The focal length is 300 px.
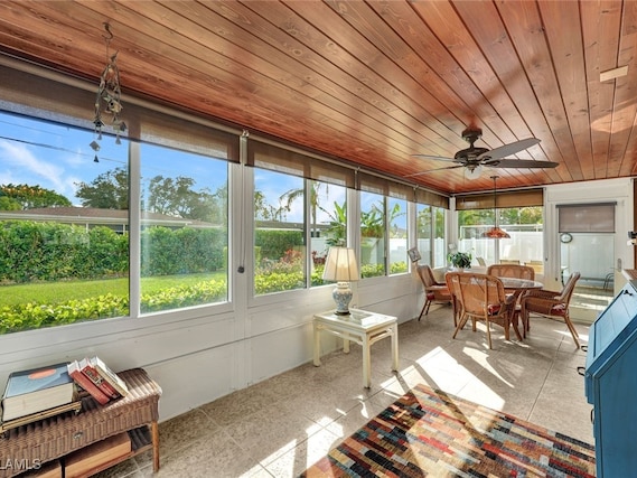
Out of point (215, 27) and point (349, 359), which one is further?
point (349, 359)

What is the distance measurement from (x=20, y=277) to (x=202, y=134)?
147 cm

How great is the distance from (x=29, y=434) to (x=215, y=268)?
4.78 ft

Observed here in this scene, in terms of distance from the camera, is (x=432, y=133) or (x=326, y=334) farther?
(x=326, y=334)

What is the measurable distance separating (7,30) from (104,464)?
7.27 ft

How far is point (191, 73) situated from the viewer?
5.87ft

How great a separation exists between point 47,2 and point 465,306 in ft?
14.5

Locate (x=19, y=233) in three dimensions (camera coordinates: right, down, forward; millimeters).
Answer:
(-1731, -34, 1751)

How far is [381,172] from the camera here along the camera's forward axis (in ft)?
13.9

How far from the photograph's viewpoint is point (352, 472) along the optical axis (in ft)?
5.57

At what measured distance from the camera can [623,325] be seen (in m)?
1.30

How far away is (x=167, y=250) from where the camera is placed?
2.35m

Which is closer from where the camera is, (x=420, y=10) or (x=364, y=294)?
(x=420, y=10)

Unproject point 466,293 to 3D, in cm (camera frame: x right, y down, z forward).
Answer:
(192, 71, 383)

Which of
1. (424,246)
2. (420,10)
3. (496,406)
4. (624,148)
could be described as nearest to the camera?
(420,10)

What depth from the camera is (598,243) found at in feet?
15.5

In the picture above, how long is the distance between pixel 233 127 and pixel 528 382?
11.6 feet

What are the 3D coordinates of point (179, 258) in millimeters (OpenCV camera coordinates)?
(-1121, 152, 2426)

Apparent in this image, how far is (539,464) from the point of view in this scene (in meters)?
1.75

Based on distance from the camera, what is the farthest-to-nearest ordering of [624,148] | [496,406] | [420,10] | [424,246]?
[424,246] → [624,148] → [496,406] → [420,10]

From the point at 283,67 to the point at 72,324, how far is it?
6.71 feet

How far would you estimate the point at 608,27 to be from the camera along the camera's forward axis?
1.34m

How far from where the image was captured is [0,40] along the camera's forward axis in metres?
1.52
